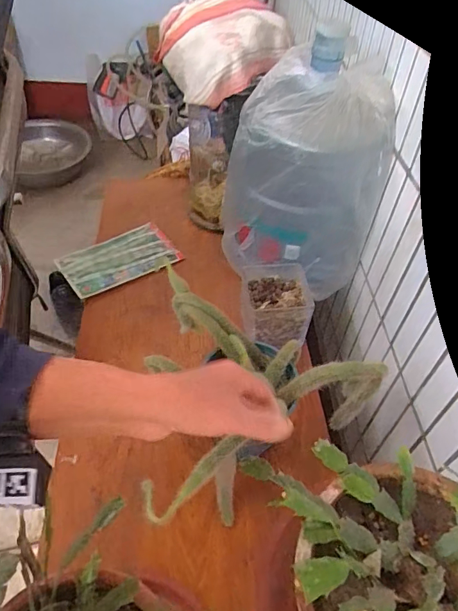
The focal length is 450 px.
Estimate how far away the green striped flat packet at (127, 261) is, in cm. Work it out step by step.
Endpoints: (66, 281), (169, 240)
Physical size ~ 26.2 cm
Size in the image = sqrt((169 - 66)**2 + (281 - 240)**2) = 111 px
Distance from the camera = focal length * physical size / size in the image = 450 * 26.2 / 111 = 106.2 cm
